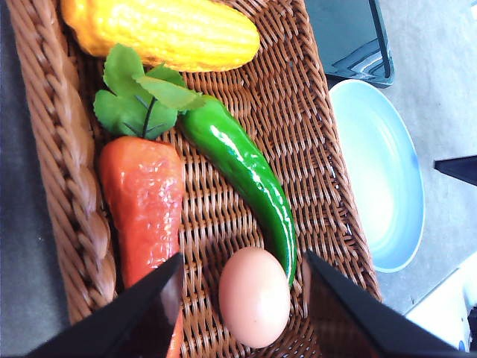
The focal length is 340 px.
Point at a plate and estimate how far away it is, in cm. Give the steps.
Pixel: (380, 156)
Edge pixels: (360, 81), (408, 263)
Span in pixels = sqrt((408 - 360)^2 + (263 - 81)^2) = 188 px
Physical span ≈ 20.7 cm
Depth = focal length * physical span / span in pixels = 340 * 20.7 / 188 = 37.4 cm
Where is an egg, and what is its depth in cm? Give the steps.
Pixel: (254, 291)
Edge pixels: (219, 297), (289, 297)
Span in pixels = 289 - 219 = 70 px
Physical span ≈ 4.3 cm
Depth = focal length * physical span / span in pixels = 340 * 4.3 / 70 = 20.9 cm
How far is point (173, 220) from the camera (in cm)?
18.2
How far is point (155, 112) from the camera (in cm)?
17.7
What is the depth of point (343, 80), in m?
0.395
